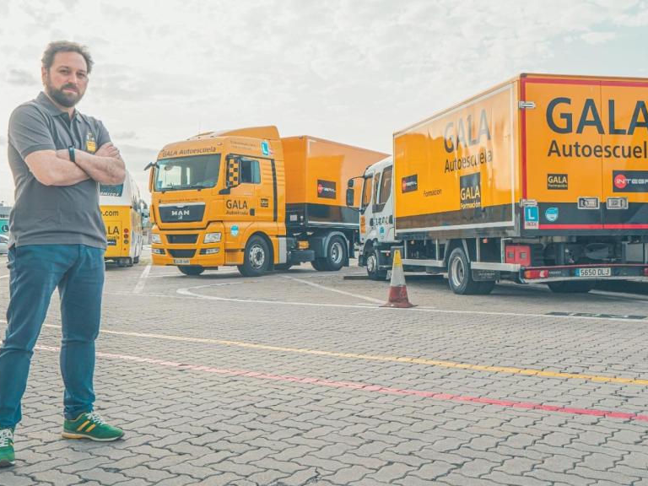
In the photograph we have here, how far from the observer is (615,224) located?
37.5 feet

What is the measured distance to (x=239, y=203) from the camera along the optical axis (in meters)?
18.3

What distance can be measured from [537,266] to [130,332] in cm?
616

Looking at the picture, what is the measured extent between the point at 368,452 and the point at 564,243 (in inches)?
337

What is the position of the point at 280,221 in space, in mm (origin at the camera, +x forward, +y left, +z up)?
(19922, 1127, 557)

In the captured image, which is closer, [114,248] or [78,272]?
[78,272]

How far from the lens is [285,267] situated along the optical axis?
75.3ft

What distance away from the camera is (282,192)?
1983 centimetres

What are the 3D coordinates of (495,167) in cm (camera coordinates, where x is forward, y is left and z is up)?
(1171, -260, 114)

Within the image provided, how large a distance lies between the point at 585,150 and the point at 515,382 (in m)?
6.83

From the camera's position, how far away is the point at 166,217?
61.1 feet

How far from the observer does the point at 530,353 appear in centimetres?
675

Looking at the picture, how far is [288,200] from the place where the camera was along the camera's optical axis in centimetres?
2083

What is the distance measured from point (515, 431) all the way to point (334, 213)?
59.0 ft

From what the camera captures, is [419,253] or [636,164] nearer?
[636,164]

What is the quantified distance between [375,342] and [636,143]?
20.5 ft

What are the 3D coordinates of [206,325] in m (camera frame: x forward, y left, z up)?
(9.09, 1.39, -0.97)

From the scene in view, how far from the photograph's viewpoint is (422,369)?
6.00 metres

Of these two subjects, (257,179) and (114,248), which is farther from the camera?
(114,248)

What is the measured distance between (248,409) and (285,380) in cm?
92

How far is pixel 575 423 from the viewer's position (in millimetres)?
4332

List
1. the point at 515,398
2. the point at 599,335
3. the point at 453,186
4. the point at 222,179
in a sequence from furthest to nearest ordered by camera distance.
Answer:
the point at 222,179
the point at 453,186
the point at 599,335
the point at 515,398

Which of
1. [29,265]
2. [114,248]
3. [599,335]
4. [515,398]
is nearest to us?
[29,265]
